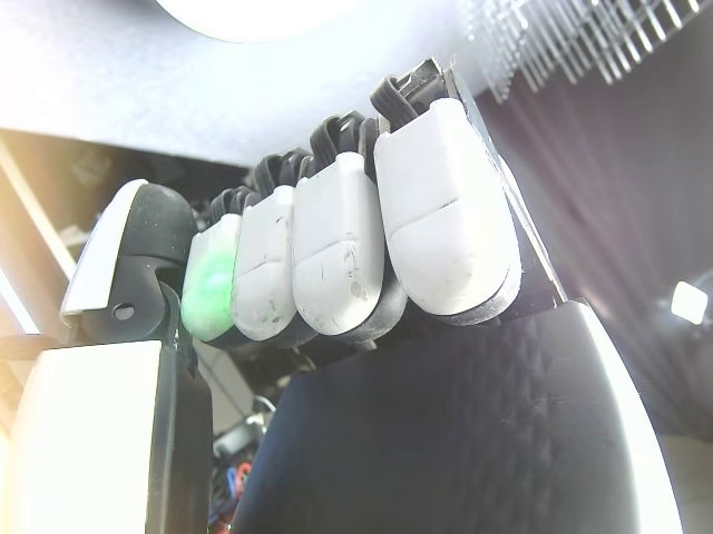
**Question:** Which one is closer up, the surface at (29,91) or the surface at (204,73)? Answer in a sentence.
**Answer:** The surface at (29,91) is in front.

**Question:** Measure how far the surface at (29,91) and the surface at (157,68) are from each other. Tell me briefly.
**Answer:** Looks like 7cm.

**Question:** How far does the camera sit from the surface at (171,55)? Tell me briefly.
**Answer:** 23cm.

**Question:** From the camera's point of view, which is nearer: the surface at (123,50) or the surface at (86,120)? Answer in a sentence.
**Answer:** The surface at (123,50) is closer to the camera.

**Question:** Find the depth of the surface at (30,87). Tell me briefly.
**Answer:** 19cm.

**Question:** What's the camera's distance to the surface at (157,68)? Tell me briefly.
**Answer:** Looks like 23cm.

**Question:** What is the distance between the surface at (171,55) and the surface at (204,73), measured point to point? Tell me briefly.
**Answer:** About 3cm, straight-line.

